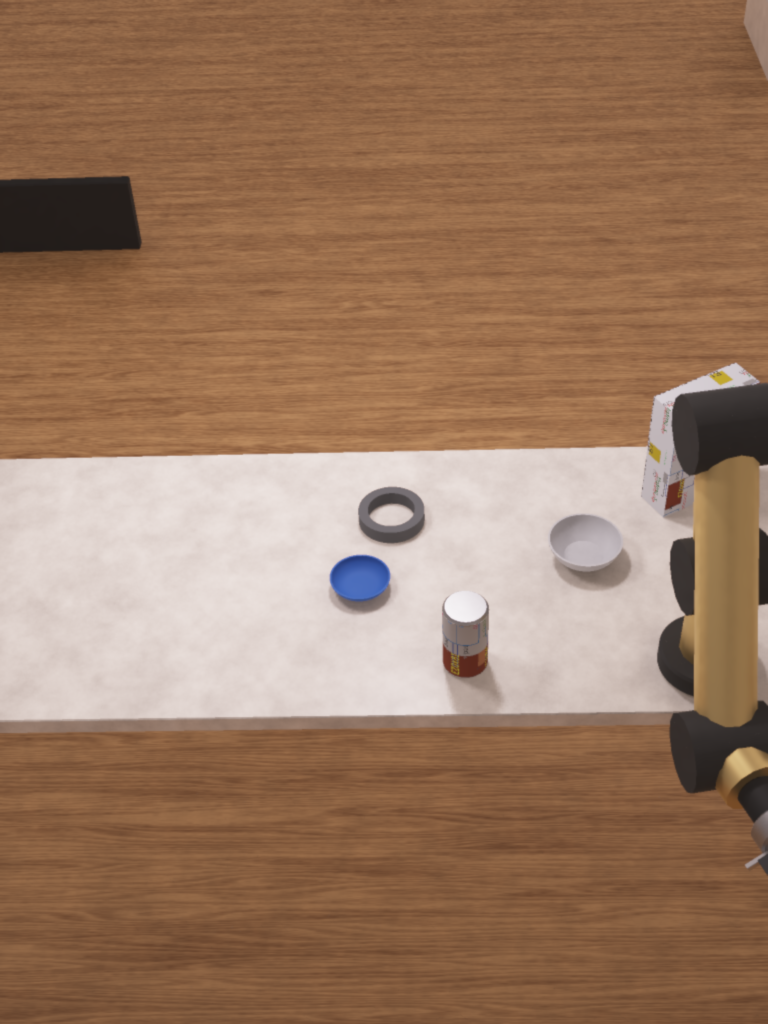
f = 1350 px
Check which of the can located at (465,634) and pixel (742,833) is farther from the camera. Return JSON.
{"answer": "pixel (742,833)"}
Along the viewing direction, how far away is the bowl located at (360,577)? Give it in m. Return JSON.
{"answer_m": 2.09}
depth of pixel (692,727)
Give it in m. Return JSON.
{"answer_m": 1.70}
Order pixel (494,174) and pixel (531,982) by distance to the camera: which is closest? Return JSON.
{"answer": "pixel (531,982)"}
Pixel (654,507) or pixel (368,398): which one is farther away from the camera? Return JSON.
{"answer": "pixel (368,398)"}
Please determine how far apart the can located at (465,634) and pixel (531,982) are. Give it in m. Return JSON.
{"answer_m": 0.75}
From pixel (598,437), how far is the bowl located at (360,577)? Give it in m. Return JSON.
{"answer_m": 1.32}
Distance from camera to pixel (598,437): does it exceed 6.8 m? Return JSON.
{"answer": false}
